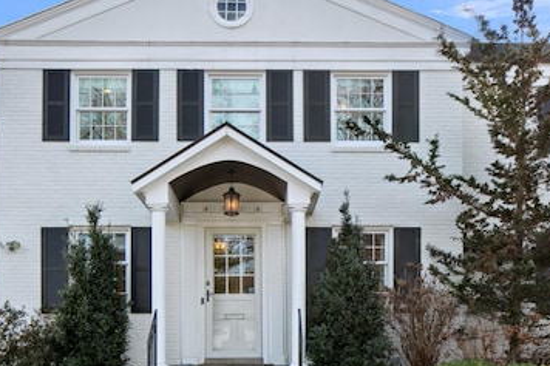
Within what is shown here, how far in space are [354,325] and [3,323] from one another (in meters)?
5.33

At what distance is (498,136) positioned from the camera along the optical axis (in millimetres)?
12026

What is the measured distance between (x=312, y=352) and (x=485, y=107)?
14.5 feet

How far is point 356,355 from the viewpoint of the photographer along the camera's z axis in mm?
11655

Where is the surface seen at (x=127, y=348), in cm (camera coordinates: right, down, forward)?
(-229, 256, 1231)

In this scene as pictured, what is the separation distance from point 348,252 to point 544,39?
166 inches

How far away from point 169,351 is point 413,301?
3.99 m

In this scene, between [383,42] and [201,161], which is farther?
[383,42]

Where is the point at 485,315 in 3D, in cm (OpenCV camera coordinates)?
(310, 196, 1184)

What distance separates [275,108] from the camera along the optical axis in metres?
13.4

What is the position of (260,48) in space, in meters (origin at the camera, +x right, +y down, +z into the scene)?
(-0.25, -2.26, 13.50)

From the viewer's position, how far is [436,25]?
1361cm

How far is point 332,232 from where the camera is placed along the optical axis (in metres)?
13.2

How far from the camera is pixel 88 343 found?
11536 mm

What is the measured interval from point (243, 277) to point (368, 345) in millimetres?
2612

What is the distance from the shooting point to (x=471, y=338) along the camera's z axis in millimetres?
11998

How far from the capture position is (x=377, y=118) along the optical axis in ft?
44.7

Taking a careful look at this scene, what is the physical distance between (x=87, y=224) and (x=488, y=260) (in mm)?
6412

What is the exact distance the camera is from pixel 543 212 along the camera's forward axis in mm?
11675
